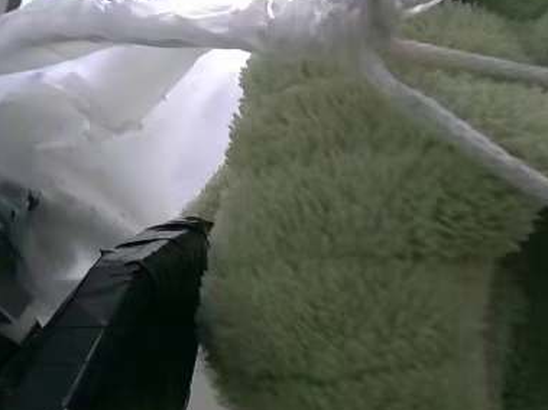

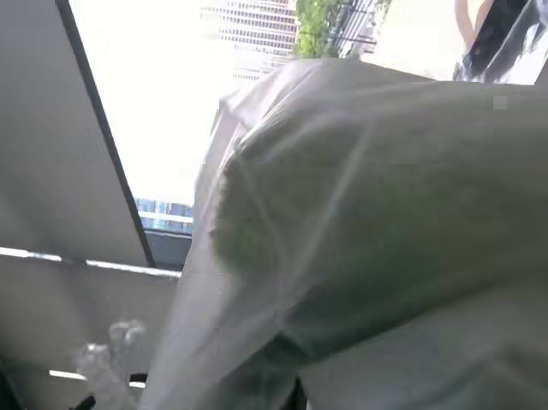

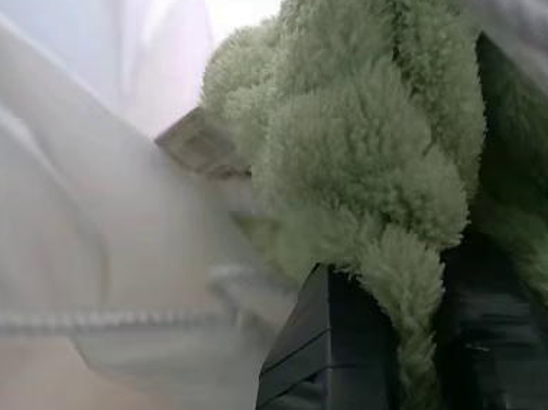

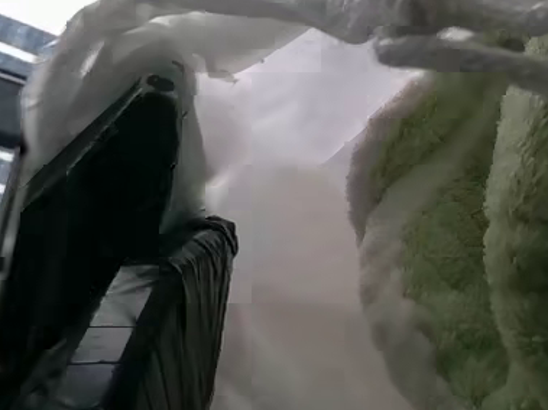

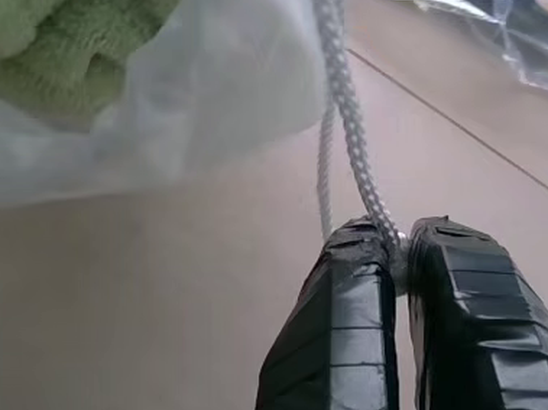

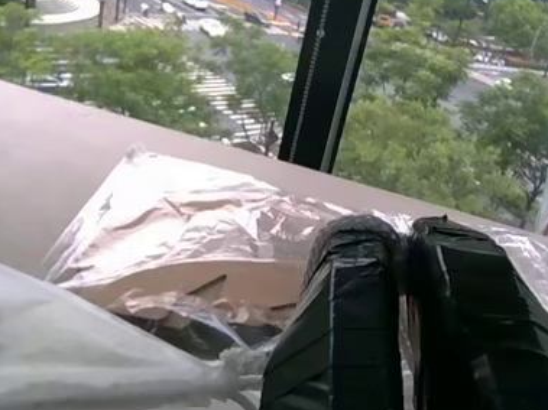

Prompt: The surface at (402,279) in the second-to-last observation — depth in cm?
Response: 8.7

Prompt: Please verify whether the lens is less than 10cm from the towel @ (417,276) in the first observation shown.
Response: yes

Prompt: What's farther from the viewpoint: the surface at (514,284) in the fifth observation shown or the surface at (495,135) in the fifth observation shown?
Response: surface at (495,135) in the fifth observation shown

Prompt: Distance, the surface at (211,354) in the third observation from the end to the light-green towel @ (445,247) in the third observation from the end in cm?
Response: 4.6

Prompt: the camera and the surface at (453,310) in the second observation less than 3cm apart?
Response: no

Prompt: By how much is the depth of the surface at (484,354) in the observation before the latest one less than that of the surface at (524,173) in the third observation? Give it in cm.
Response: 2.0

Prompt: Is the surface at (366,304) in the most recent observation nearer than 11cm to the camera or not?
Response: yes

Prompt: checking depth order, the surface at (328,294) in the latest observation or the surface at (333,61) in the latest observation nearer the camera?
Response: surface at (328,294) in the latest observation

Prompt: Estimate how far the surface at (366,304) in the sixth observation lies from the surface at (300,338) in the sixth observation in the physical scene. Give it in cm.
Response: 0.9

